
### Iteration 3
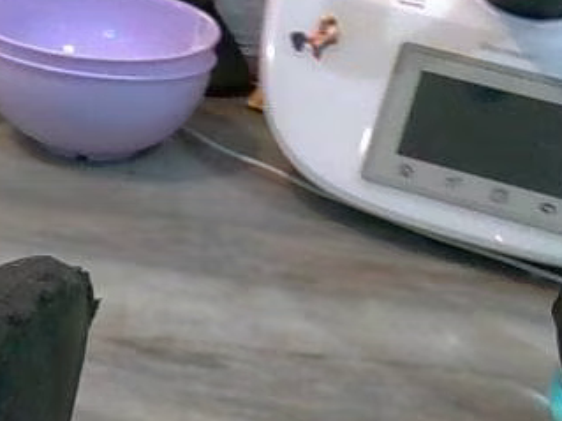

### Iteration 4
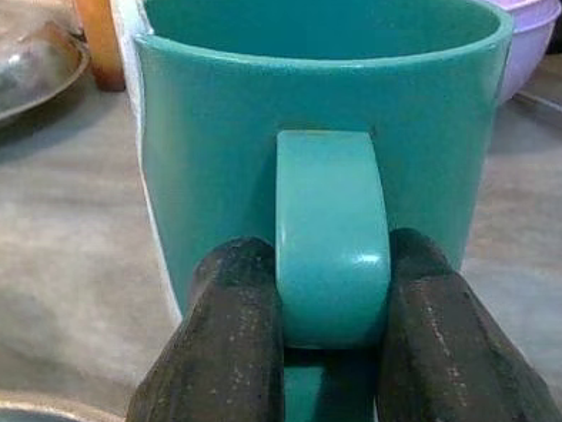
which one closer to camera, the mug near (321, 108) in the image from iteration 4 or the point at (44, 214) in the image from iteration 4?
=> mug near (321, 108) in the image from iteration 4
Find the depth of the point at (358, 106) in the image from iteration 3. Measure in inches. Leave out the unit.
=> 15.8
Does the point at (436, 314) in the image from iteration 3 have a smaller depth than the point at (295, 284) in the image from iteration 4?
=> no
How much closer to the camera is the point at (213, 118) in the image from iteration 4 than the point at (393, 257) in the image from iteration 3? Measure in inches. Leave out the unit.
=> 10.9
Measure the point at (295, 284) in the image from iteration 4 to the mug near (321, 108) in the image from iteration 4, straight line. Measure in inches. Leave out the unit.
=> 1.4
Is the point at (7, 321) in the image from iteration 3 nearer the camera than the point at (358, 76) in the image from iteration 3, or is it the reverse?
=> point at (7, 321) in the image from iteration 3
